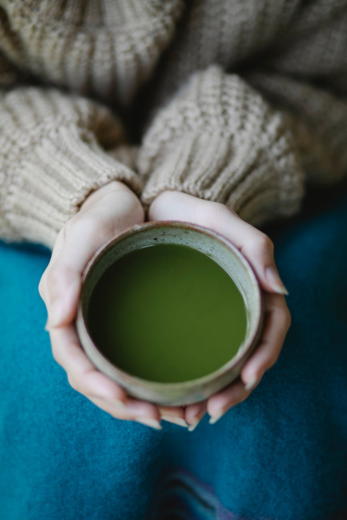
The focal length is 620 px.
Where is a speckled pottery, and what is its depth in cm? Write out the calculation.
Location: (218, 256)
Endpoints: (165, 221), (183, 404)
Apparent span = sqrt((183 - 165)**2 + (404 - 221)**2) = 184 px
Real span ~ 11.5 cm
Depth = focal length * real span / apparent span = 620 * 11.5 / 184 = 38.8 cm
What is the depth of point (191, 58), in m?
0.616
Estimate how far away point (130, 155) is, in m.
0.589
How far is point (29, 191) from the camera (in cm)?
52.4
